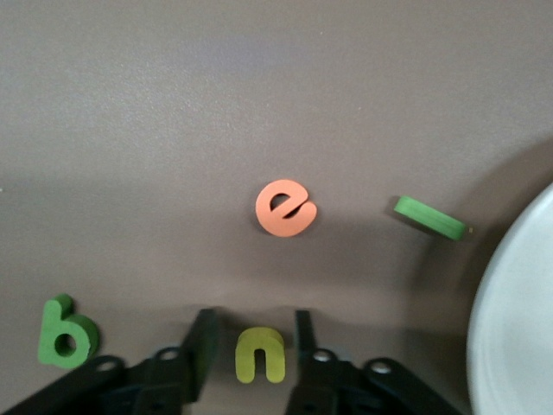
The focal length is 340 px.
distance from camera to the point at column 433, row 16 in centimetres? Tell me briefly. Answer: Roughly 15 cm from the viewpoint.
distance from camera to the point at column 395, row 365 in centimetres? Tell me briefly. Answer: Roughly 11 cm from the viewpoint.
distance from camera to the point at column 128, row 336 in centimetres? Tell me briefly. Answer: Roughly 16 cm from the viewpoint.
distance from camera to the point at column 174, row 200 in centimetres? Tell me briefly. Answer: Roughly 16 cm from the viewpoint.
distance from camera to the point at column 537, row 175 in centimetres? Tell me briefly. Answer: Roughly 15 cm from the viewpoint.
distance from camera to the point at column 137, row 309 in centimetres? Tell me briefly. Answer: Roughly 16 cm from the viewpoint.
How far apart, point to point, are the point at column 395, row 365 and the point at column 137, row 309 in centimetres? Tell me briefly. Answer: ~12 cm
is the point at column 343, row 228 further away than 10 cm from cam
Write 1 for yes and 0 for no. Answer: 1
